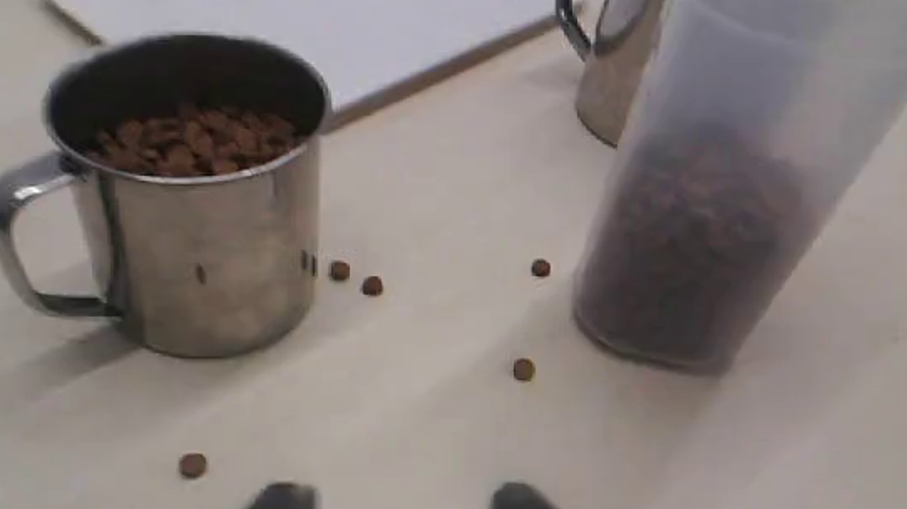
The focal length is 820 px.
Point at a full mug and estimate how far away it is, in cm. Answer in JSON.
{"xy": [193, 188], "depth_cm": 22.4}
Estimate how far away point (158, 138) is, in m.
0.272
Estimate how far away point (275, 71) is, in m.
0.274
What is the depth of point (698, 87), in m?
0.217
